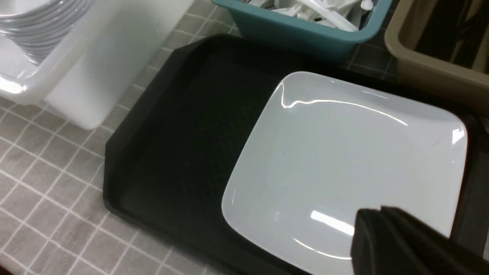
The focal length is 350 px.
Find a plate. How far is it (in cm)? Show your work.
Position in the image: (343, 160)
Edge pixels: (241, 152), (455, 213)
Size in pixels = √((455 - 241)² + (213 - 152)²) = 223 px
Real size ≈ 24.9 cm
Depth = focal length × real size / size in pixels = 350 × 24.9 / 223 = 39.1 cm
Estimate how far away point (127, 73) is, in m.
0.499
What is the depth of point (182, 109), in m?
0.489
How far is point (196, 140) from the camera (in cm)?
46.4
